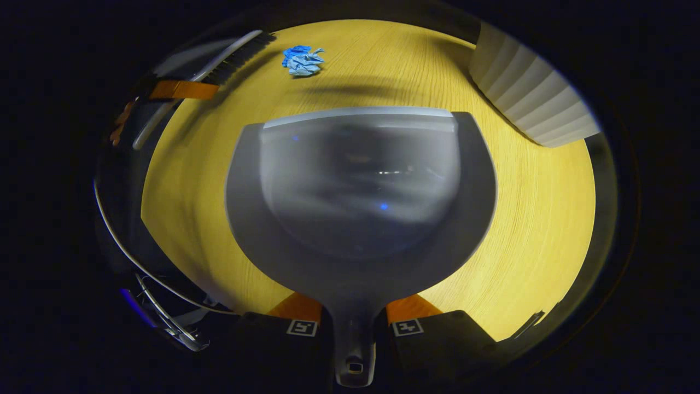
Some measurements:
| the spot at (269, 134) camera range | 14.4 centimetres |
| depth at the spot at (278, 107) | 15.2 centimetres |
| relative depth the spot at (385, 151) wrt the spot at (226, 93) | -4.0 centimetres |
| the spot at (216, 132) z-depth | 16.5 centimetres |
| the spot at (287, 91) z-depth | 15.3 centimetres |
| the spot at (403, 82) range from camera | 13.7 centimetres |
